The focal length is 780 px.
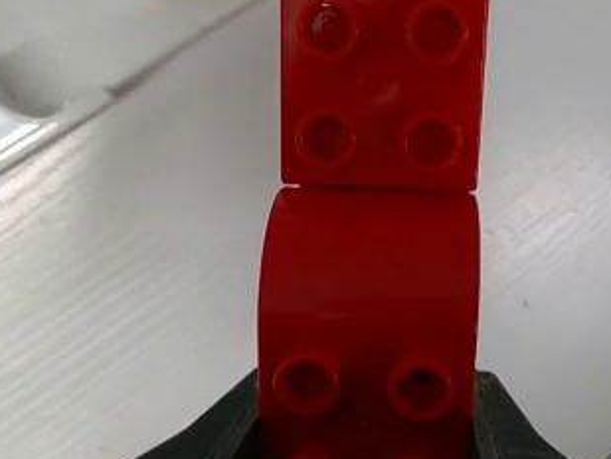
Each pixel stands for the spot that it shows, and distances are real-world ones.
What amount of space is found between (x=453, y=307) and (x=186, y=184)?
0.171 metres

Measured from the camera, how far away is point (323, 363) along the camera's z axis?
110 millimetres

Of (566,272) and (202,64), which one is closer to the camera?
(202,64)

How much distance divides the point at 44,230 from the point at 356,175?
167 millimetres

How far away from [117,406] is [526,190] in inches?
6.72

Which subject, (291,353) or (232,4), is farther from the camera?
(232,4)

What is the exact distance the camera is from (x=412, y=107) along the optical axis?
0.391ft

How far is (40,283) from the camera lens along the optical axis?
0.263 meters

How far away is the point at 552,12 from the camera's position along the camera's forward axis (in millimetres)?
288

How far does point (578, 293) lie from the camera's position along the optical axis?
1.012ft

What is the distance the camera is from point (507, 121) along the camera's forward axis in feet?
0.952

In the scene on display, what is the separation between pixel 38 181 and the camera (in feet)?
0.846

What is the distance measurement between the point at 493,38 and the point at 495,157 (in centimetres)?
4.3

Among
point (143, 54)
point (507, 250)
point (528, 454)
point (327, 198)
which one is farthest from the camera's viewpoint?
point (507, 250)

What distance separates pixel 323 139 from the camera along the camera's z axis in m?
0.122

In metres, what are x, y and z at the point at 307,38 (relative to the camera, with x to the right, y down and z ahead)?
(0.001, -0.028, 0.119)

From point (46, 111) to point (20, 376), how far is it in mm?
87

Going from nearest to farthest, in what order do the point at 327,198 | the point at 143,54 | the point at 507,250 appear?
the point at 327,198 < the point at 143,54 < the point at 507,250

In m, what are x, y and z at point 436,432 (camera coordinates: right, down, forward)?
(0.019, 0.030, 0.112)

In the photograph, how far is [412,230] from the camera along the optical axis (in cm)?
11.5

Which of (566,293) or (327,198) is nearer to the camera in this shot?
(327,198)

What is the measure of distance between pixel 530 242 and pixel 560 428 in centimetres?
8.4

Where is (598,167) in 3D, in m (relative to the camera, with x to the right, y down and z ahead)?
(0.116, -0.025, 0.301)
